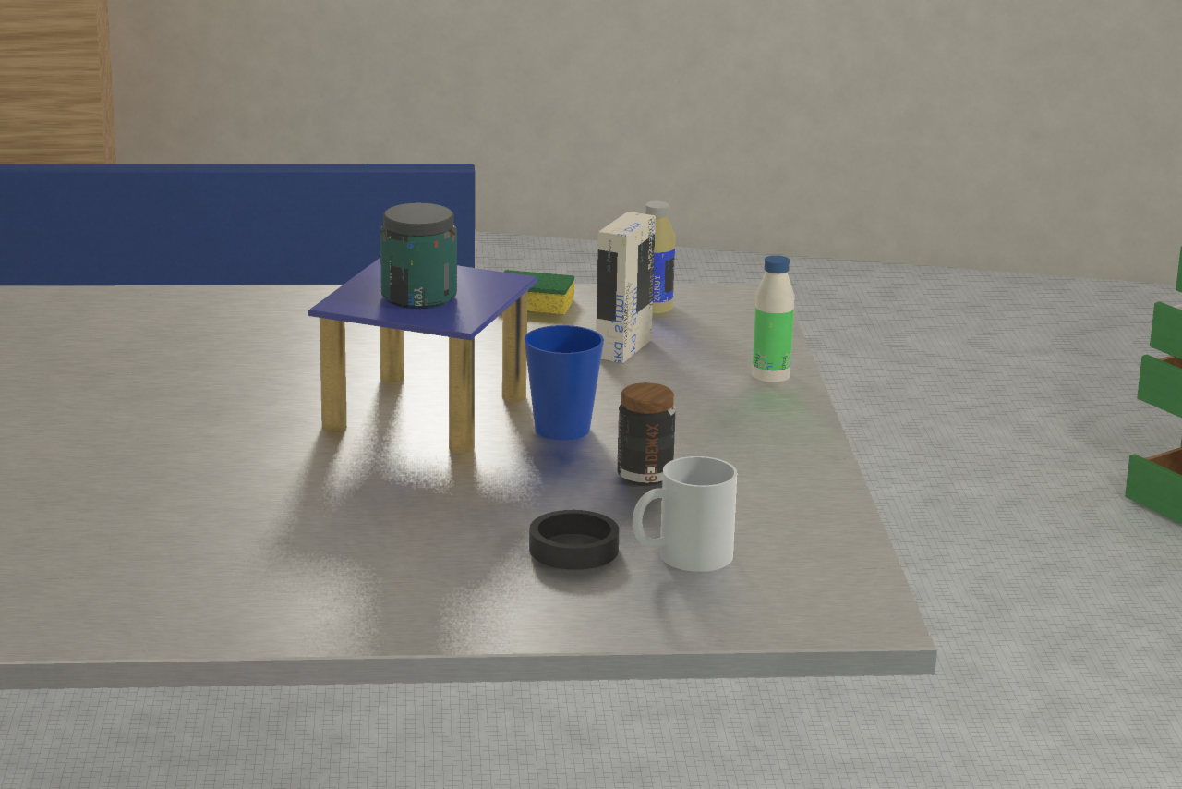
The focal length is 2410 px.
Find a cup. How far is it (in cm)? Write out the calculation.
Pixel: (563, 379)
Edge pixels: (564, 325), (564, 439)
Size in the image = 439 - 325 = 114 px
Real size: about 13.6 cm
Depth = focal length * real size / size in the image = 2410 * 13.6 / 114 = 287.5 cm
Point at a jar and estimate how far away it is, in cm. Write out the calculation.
Pixel: (645, 432)
Edge pixels: (618, 432), (674, 434)
Size in the image = sqrt((674 - 618)^2 + (434 - 432)^2) = 56 px
Real size: about 6.2 cm
Depth = focal length * real size / size in the image = 2410 * 6.2 / 56 = 266.8 cm
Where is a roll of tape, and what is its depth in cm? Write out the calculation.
Pixel: (573, 552)
Edge pixels: (529, 540), (618, 540)
Size in the image = 618 - 529 = 89 px
Real size: about 9.1 cm
Depth = focal length * real size / size in the image = 2410 * 9.1 / 89 = 246.4 cm
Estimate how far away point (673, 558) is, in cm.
247.6
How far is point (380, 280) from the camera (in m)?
2.76
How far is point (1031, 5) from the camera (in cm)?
499.5
